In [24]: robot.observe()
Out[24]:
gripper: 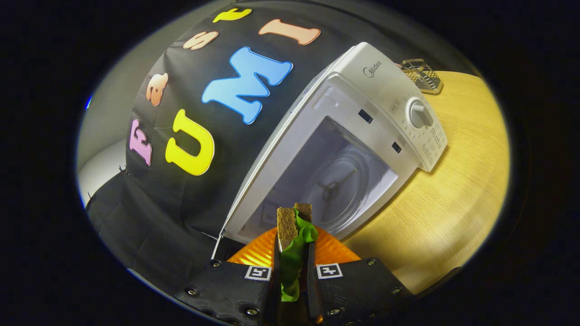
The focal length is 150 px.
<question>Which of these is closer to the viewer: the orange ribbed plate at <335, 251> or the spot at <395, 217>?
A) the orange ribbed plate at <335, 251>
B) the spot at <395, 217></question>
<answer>A)</answer>
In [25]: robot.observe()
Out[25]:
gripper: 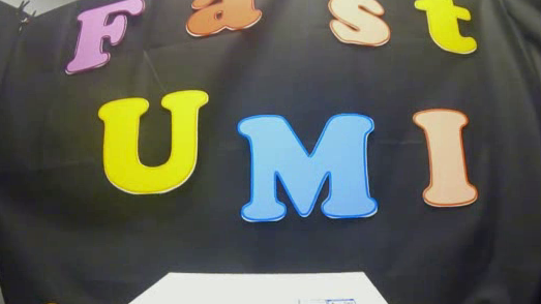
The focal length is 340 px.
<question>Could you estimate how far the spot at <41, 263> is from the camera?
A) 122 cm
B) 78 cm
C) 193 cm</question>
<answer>B)</answer>
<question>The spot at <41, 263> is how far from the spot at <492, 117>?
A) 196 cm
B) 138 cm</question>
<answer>B)</answer>
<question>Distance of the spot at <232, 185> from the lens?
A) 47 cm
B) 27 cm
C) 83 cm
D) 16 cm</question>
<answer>C)</answer>
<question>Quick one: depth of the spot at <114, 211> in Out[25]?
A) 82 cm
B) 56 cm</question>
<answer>A)</answer>
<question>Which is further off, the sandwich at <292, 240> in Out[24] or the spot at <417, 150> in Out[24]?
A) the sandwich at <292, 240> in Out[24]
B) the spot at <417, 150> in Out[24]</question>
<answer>B)</answer>
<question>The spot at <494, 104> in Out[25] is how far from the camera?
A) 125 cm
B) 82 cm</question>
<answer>B)</answer>
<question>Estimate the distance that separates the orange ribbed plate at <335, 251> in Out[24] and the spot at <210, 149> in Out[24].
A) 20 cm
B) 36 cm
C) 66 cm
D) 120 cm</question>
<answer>C)</answer>
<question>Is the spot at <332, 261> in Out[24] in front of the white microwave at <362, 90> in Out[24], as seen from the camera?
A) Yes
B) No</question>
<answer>A)</answer>
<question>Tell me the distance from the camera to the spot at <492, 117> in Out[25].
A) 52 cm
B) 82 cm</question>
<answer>B)</answer>
